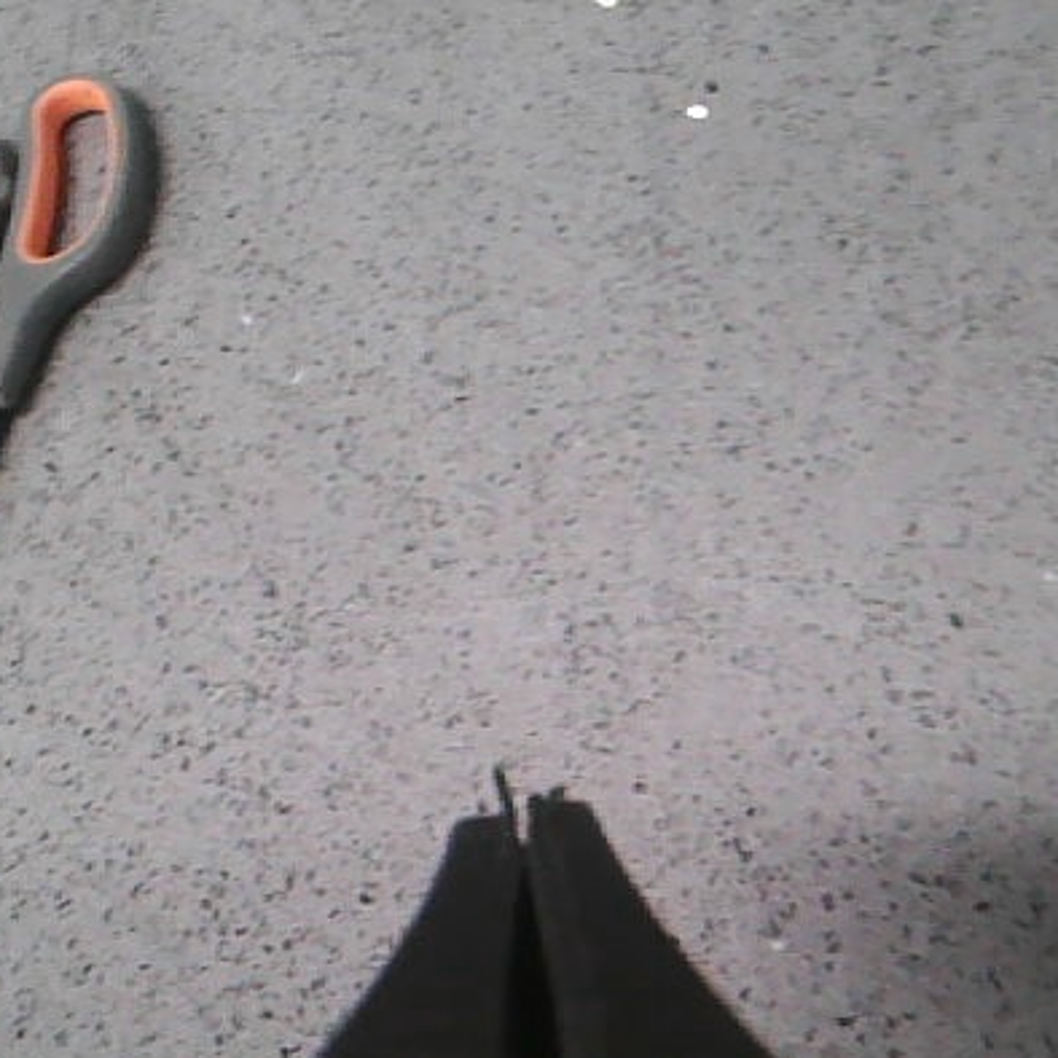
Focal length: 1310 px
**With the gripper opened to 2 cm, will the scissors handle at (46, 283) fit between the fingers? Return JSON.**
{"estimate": false}

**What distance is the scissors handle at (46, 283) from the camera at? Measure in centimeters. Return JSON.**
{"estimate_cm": 32.4}

